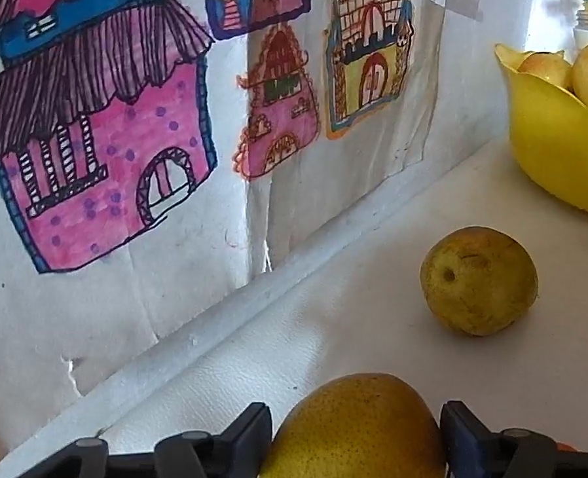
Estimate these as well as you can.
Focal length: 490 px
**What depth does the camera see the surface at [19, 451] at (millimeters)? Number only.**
146

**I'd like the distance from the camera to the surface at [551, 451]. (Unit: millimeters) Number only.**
86

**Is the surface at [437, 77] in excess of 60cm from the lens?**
No

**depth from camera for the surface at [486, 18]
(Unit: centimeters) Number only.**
33.7

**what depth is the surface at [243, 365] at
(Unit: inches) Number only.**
8.3

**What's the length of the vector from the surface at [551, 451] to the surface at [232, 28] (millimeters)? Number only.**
157

